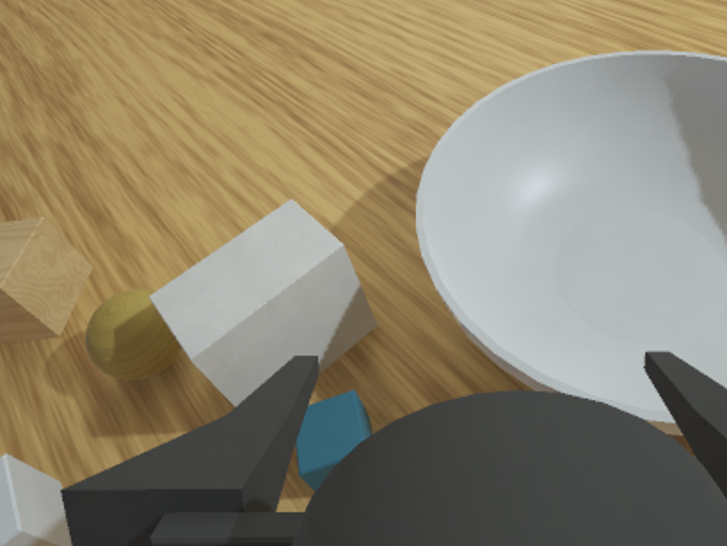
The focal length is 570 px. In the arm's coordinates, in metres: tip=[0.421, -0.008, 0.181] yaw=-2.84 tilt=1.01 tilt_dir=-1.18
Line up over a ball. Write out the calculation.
Ball: at (130, 337)
Where the gripper would land, going straight down: (502, 472)
Error right in the picture: about -0.147 m
Error up in the picture: about 0.049 m
Picture right, in the arm's axes = (cos(yaw), sin(yaw)) = (cos(-2.84), sin(-2.84)) = (-0.955, -0.297)
Picture up, in the arm's axes = (-sin(yaw), cos(yaw)) = (0.297, -0.955)
Move = error right * picture right + error up * picture up = -0.147 * (-0.955, -0.297) + 0.049 * (0.297, -0.955) = (0.155, -0.003) m
Goal = tip + move = (0.421, -0.008) + (0.155, -0.003) = (0.576, -0.011) m
Length of the move = sqrt(0.155^2 + (-0.003)^2) = 0.155 m
Already lined up (within 0.02 m)? 0.155 >= 0.02, so no
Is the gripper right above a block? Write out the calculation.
Block: at (329, 434)
Where the gripper would land, going straight down: (502, 472)
Error right in the picture: about -0.059 m
Error up in the picture: about 0.008 m
Picture right, in the arm's axes = (cos(yaw), sin(yaw)) = (cos(-2.84), sin(-2.84)) = (-0.955, -0.297)
Picture up, in the arm's axes = (-sin(yaw), cos(yaw)) = (0.297, -0.955)
Move = error right * picture right + error up * picture up = -0.059 * (-0.955, -0.297) + 0.008 * (0.297, -0.955) = (0.059, 0.010) m
Goal = tip + move = (0.421, -0.008) + (0.059, 0.010) = (0.480, 0.002) m
Length of the move = sqrt(0.059^2 + 0.010^2) = 0.060 m
Lined up (within 0.02 m)? 0.060 >= 0.02, so no
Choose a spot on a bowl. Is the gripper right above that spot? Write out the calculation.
Bowl: at (687, 233)
Where the gripper would land, going straight down: (502, 472)
Error right in the picture: about 0.093 m
Error up in the picture: about 0.100 m
Picture right, in the arm's axes = (cos(yaw), sin(yaw)) = (cos(-2.84), sin(-2.84)) = (-0.955, -0.297)
Picture up, in the arm's axes = (-sin(yaw), cos(yaw)) = (0.297, -0.955)
Move = error right * picture right + error up * picture up = 0.093 * (-0.955, -0.297) + 0.100 * (0.297, -0.955) = (-0.059, -0.123) m
Goal = tip + move = (0.421, -0.008) + (-0.059, -0.123) = (0.362, -0.131) m
Length of the move = sqrt((-0.059)^2 + (-0.123)^2) = 0.136 m
Lined up (within 0.02 m)? 0.136 >= 0.02, so no
